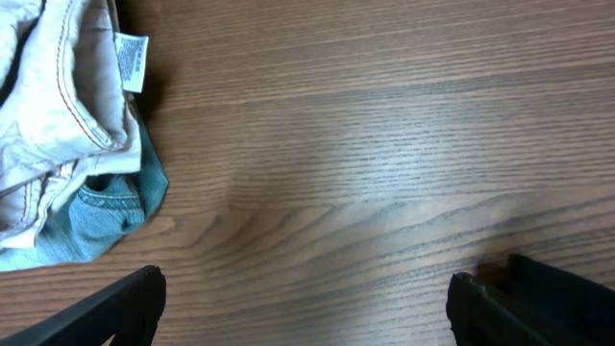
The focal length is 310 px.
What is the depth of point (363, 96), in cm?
25.0
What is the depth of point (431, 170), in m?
0.24
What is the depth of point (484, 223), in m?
0.24
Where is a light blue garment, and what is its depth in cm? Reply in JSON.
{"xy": [116, 201], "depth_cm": 20.7}
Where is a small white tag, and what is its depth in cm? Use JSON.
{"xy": [131, 44], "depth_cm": 20.3}
